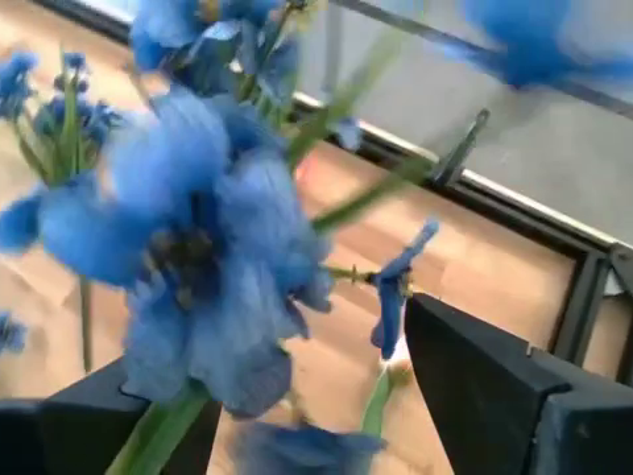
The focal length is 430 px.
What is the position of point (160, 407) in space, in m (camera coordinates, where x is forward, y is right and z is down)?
(0.059, -0.022, 0.024)

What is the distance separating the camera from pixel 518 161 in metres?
1.610

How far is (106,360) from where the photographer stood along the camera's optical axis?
341mm

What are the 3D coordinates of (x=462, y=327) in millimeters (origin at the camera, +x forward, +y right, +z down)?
(86, 28, 18)

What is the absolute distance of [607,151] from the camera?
166.5cm

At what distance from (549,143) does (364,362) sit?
1.608m

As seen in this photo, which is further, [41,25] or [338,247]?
[41,25]

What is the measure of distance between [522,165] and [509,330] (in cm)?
139.4

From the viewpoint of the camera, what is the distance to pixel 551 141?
5.463 feet

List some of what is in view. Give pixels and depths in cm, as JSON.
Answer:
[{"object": "blue flower stem", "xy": [160, 436], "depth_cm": 5.9}]

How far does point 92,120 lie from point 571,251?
0.479m

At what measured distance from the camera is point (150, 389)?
0.195 feet

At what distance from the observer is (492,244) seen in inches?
16.40

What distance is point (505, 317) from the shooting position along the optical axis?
385 mm

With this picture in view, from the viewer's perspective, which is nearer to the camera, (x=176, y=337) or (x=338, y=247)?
(x=176, y=337)

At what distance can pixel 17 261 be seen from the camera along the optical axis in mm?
373

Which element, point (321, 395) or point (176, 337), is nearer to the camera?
point (176, 337)

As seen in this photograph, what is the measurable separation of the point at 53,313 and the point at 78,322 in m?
0.025
